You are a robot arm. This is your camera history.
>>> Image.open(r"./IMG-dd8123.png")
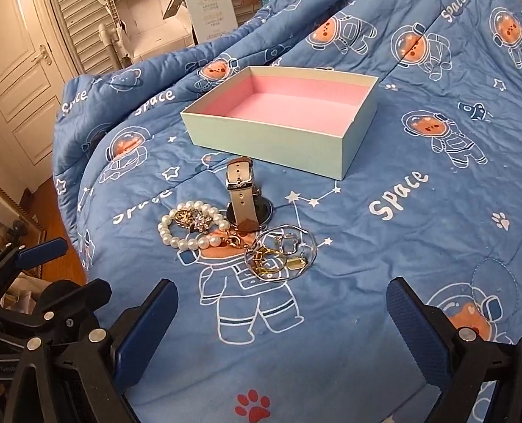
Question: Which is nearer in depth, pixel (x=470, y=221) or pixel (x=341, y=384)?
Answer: Pixel (x=341, y=384) is closer to the camera.

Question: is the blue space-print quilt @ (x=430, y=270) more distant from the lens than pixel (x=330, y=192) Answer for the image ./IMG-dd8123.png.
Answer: no

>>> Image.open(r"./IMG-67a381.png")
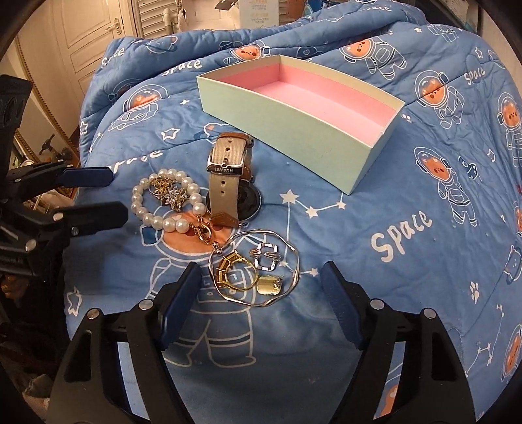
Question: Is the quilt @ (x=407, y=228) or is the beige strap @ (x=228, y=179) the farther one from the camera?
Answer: I'd go with the quilt.

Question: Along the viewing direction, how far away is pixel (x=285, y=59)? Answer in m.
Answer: About 0.239 m.

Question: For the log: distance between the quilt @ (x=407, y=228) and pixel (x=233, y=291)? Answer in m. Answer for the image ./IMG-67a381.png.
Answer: They're about 0.137 m apart.

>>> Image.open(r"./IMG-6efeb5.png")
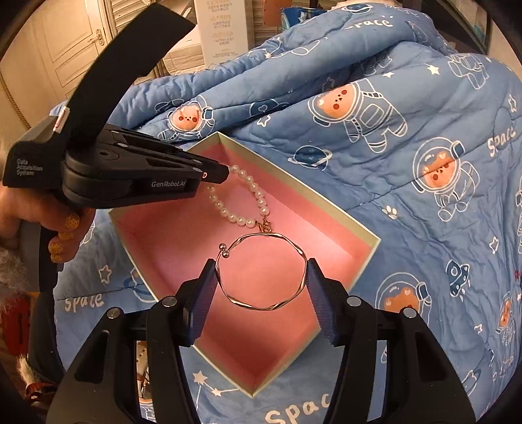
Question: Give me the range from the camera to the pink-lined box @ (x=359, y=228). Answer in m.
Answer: Depth: 0.147 m.

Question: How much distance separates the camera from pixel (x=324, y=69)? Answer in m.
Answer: That's 0.193 m.

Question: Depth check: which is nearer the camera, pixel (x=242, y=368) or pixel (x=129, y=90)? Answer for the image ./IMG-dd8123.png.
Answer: pixel (x=242, y=368)

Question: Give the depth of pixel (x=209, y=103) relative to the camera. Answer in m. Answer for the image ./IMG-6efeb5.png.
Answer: Close to 0.232 m.

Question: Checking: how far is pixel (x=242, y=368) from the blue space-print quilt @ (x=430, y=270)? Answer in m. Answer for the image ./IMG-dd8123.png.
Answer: 0.144 m or so.

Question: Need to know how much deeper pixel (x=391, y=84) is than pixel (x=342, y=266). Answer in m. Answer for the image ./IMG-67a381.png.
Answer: 0.113 m behind.

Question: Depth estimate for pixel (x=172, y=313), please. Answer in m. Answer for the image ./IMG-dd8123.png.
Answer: 0.102 m or so.

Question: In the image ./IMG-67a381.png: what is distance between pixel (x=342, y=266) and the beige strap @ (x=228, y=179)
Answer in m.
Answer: ~0.086 m

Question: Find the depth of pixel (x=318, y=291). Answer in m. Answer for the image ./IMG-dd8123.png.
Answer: Approximately 0.167 m.

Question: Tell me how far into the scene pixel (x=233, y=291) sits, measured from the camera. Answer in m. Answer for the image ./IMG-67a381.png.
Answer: Roughly 0.107 m.

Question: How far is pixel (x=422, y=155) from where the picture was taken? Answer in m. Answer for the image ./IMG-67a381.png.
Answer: It's 0.181 m away.

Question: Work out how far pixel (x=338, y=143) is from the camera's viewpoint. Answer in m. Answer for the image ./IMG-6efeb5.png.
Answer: I'd estimate 0.216 m.

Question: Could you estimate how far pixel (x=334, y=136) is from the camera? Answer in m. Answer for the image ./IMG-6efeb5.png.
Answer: Approximately 0.211 m.

